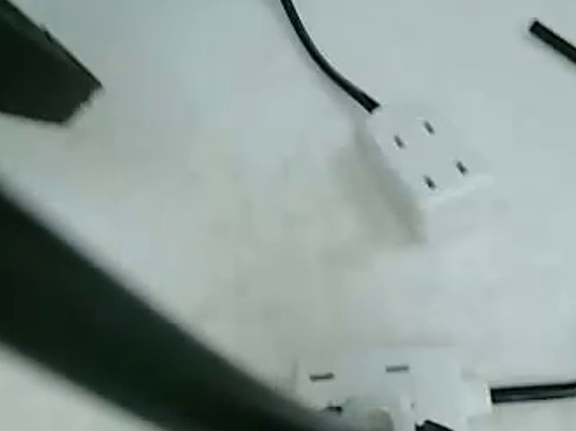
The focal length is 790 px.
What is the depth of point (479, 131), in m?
0.30
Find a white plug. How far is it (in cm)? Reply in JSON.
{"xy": [437, 176], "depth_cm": 26.4}
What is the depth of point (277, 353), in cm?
25.9
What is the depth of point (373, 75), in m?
0.33
